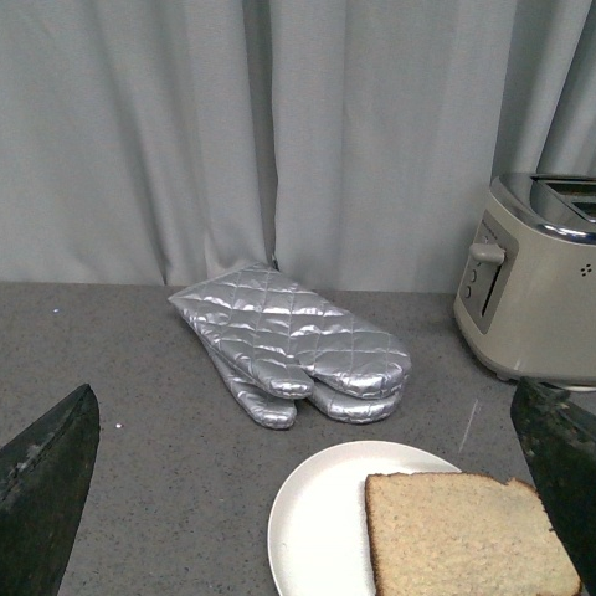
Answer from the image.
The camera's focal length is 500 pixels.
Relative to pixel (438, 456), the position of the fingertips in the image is higher.
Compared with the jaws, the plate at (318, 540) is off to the right.
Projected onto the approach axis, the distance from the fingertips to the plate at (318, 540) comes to 15.8 cm.
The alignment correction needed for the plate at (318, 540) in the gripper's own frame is 4.0 cm right and 27.8 cm down.
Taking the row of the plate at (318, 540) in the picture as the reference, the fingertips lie above it.
